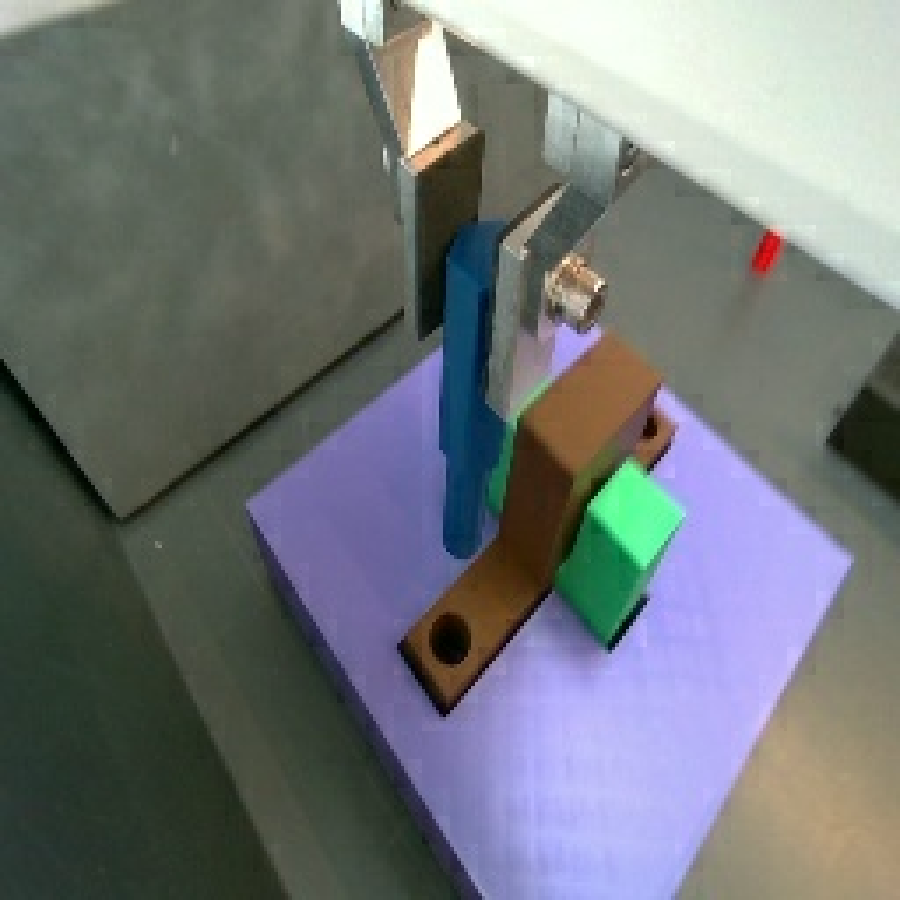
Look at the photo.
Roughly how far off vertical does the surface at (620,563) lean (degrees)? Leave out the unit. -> 2
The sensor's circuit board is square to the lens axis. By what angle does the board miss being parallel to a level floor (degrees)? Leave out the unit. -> 39
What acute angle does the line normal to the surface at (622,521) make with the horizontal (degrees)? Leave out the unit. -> 88
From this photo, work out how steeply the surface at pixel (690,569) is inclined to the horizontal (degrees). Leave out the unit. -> 1
